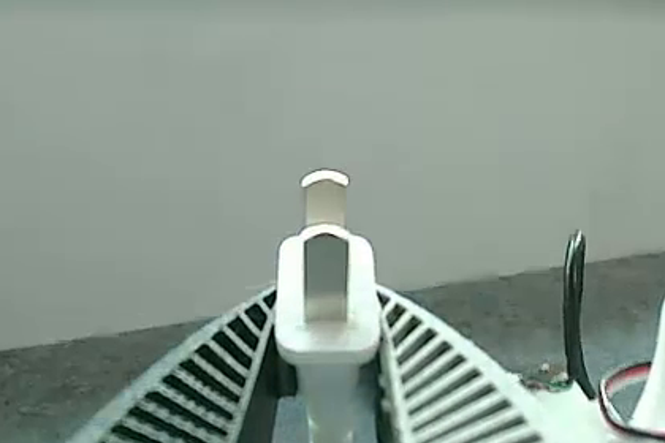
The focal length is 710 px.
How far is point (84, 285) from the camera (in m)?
0.446
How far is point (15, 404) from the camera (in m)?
0.386
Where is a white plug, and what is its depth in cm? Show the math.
Position in the image: (326, 296)
Endpoints: (276, 318), (379, 318)
Apparent size = 379 − 276 = 103 px
Real size ≈ 1.7 cm
Depth = focal length × real size ÷ apparent size = 710 × 1.7 ÷ 103 = 11.7 cm
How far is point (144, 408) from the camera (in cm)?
9.3
